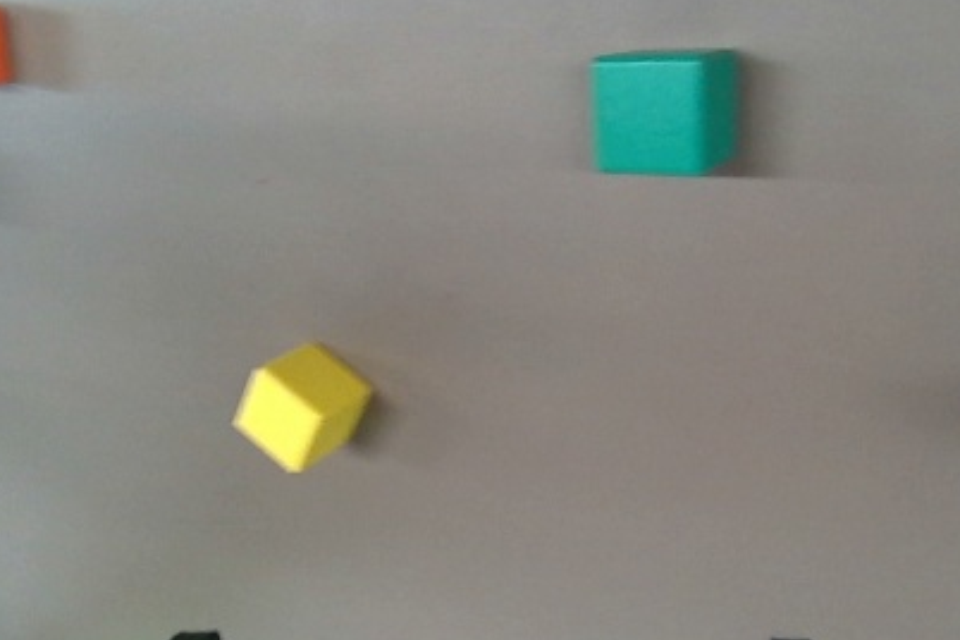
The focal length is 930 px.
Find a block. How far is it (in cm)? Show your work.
Position in the image: (665, 103)
Edges: (595, 113), (736, 113)
Size in the image = 736 - 595 = 141 px
True size ≈ 6.3 cm
Distance from the camera = focal length * true size / size in the image = 930 * 6.3 / 141 = 41.6 cm
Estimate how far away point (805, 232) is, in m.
0.42
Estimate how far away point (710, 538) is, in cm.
49.3
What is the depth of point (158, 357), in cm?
63.7
